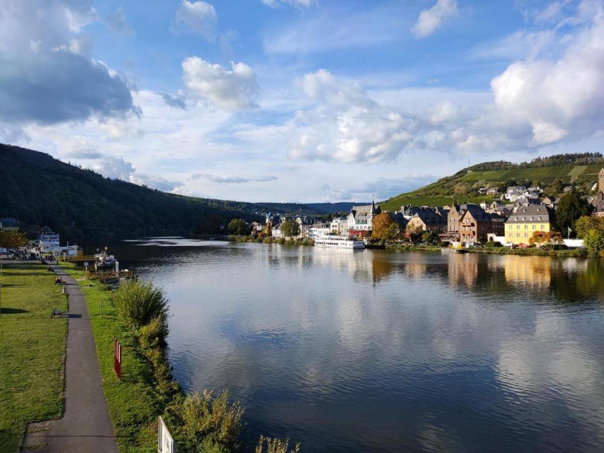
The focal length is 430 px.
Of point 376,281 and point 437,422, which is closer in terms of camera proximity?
point 437,422

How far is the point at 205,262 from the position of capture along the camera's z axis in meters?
67.7

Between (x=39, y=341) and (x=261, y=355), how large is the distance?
9.69 metres

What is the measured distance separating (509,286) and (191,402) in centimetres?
3681

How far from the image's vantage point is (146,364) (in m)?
17.6

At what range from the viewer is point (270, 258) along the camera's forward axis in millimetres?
77562

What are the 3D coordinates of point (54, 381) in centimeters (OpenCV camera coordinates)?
(-809, 506, 1422)

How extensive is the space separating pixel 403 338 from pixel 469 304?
12.0m

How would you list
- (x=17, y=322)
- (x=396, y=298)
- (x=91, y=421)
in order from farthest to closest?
(x=396, y=298) > (x=17, y=322) > (x=91, y=421)

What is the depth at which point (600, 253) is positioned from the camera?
68562mm

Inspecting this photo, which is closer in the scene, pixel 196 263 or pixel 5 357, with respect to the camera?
pixel 5 357

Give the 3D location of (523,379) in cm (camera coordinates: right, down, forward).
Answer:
(943, 652, 1852)

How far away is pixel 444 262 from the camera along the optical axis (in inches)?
2608

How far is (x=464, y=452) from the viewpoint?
1300 cm

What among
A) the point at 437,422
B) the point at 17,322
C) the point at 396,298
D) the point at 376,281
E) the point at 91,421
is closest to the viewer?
the point at 91,421

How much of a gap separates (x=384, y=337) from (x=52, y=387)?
1663cm

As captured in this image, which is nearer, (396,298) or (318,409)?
(318,409)

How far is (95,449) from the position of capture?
10.4 metres

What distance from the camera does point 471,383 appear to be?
18.1 m

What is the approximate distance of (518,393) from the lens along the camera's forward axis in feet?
56.1

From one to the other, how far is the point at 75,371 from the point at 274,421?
729 centimetres

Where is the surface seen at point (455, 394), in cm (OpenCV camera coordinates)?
(600, 657, 1697)

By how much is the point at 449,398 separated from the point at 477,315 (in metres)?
15.0
